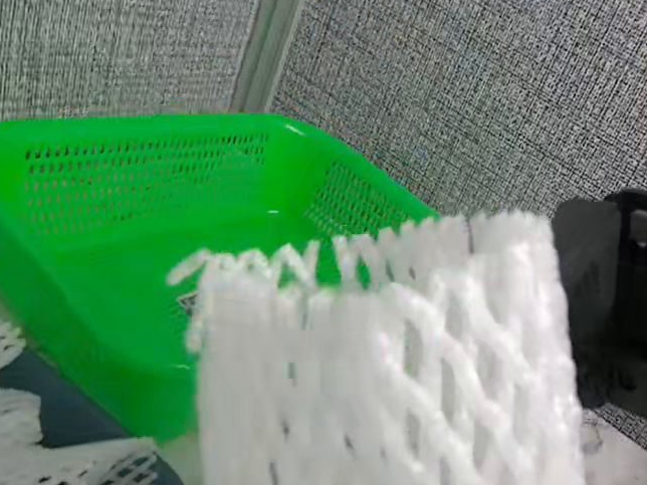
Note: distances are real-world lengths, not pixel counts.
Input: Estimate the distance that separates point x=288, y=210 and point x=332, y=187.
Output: 5.8 cm
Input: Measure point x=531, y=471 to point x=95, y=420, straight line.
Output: 30.8 cm
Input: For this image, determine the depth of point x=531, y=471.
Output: 9.6 cm
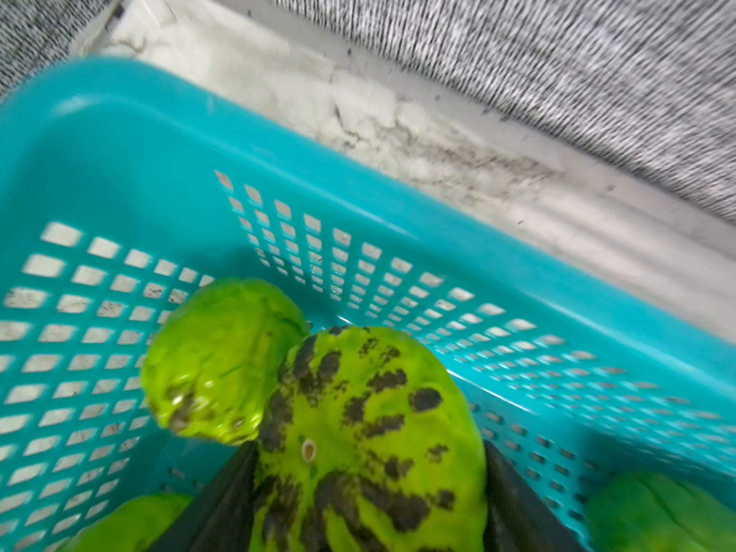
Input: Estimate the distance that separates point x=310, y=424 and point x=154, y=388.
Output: 6.8 cm
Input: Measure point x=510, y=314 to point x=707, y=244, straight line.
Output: 17.8 cm
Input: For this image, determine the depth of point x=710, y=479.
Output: 14.0 cm
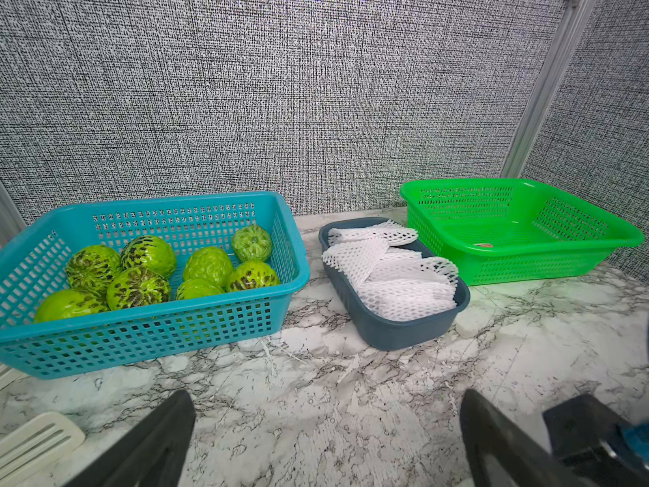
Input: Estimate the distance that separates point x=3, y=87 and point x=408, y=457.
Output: 74.6 cm
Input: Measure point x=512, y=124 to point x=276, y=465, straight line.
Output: 89.6 cm
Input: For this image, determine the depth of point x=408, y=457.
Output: 26.3 cm
